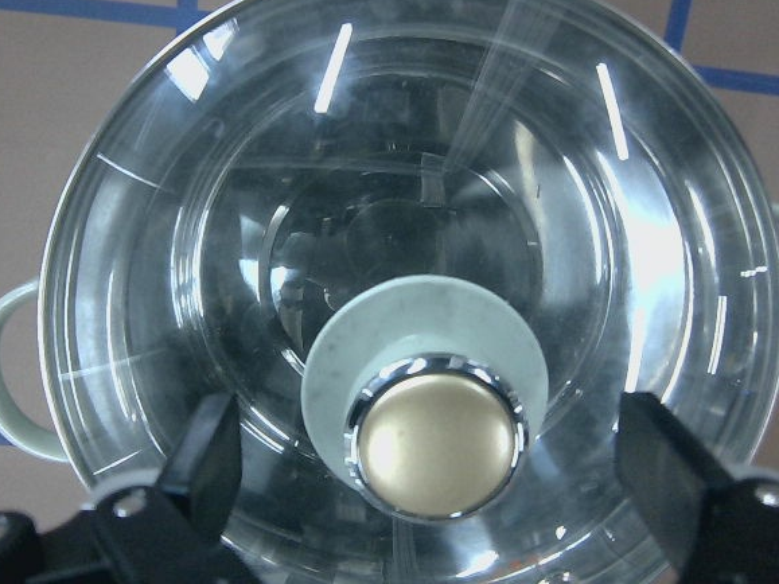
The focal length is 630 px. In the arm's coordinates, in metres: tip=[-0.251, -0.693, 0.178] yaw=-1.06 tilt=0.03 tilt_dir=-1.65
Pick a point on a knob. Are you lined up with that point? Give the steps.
Knob: pixel (439, 439)
Where the gripper would land: (426, 411)
Gap right in the picture ≈ 0.002 m
Gap up in the picture ≈ 0.000 m
Picture right, in the arm's axes = (cos(yaw), sin(yaw)) = (cos(-1.06), sin(-1.06)) = (0.489, -0.872)
Picture up, in the arm's axes = (-sin(yaw), cos(yaw)) = (0.872, 0.489)
Move = gap right · picture right + gap up · picture up = 0.002 · (0.489, -0.872) + 0.000 · (0.872, 0.489) = (0.001, -0.002) m
Target = tip + move = (-0.251, -0.693) + (0.001, -0.002) = (-0.250, -0.695) m
Length of the move = √(0.001² + (-0.002)²) = 0.002 m
Lined up (within 0.02 m)? 0.002 < 0.02, so yes
